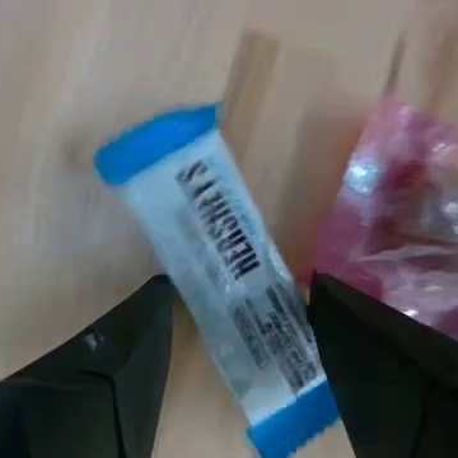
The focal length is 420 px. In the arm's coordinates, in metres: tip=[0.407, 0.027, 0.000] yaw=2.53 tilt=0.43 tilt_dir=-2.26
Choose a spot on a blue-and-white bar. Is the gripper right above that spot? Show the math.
Blue-and-white bar: pixel (222, 275)
Going straight down, the gripper lands at: (254, 298)
Gap right in the picture ≈ -0.010 m
Gap up in the picture ≈ 0.007 m
Picture right, in the arm's axes = (cos(yaw), sin(yaw)) = (cos(2.53), sin(2.53)) = (-0.819, 0.574)
Picture up, in the arm's axes = (-sin(yaw), cos(yaw)) = (-0.574, -0.819)
Move = gap right × picture right + gap up × picture up = -0.010 × (-0.819, 0.574) + 0.007 × (-0.574, -0.819) = (0.004, -0.011) m
Goal = tip + move = (0.407, 0.027) + (0.004, -0.011) = (0.411, 0.016) m
Length of the move = √(0.004² + (-0.011)²) = 0.012 m
Lined up (within 0.02 m)? 0.012 < 0.02, so yes
